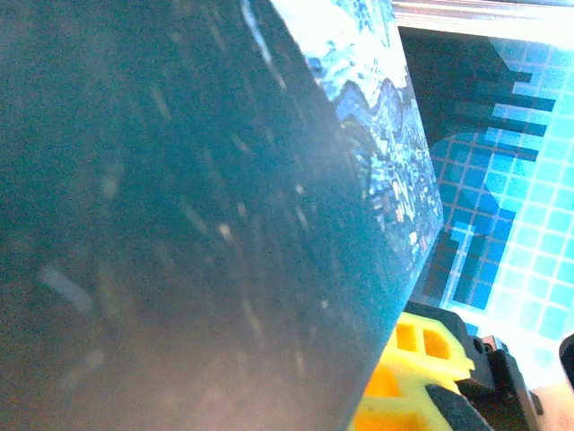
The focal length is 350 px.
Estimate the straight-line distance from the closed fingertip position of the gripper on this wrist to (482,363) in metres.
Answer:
0.086

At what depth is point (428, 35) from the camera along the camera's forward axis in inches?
25.37

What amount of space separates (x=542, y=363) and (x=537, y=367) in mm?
10

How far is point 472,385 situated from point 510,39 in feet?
2.229

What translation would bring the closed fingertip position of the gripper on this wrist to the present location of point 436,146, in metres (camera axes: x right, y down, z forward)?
(0.271, -0.158, 0.540)

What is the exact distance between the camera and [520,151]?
0.587 m

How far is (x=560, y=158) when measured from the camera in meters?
0.568

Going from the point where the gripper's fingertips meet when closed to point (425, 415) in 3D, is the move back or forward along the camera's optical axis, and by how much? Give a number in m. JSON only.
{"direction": "back", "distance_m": 0.040}

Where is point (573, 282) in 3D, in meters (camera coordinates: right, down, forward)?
(0.460, 0.108, 0.555)

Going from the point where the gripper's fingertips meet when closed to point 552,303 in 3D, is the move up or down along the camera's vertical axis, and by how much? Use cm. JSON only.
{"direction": "down", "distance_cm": 10.9}

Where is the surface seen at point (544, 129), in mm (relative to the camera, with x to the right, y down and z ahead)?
(431, -142, 578)

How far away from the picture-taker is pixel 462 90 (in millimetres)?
622

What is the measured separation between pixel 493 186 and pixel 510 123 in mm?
111

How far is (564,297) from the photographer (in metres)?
0.557

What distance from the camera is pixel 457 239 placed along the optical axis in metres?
0.614

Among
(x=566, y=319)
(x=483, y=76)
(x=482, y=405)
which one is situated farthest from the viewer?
(x=483, y=76)

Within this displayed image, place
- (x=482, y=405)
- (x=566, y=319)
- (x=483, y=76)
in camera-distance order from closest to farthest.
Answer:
(x=482, y=405)
(x=566, y=319)
(x=483, y=76)

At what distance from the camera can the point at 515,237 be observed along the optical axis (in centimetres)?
58.5

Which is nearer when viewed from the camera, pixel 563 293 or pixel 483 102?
pixel 563 293

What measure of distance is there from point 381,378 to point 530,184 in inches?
25.74

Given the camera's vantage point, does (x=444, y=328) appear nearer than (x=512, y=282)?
Yes

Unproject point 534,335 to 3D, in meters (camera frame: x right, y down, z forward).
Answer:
(0.407, 0.198, 0.568)

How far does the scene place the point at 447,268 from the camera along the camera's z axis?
0.617 m

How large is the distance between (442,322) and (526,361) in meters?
0.589

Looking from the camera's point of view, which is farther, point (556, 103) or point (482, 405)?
point (556, 103)

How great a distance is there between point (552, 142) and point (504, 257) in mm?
206

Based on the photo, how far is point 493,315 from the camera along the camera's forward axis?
58.9 cm
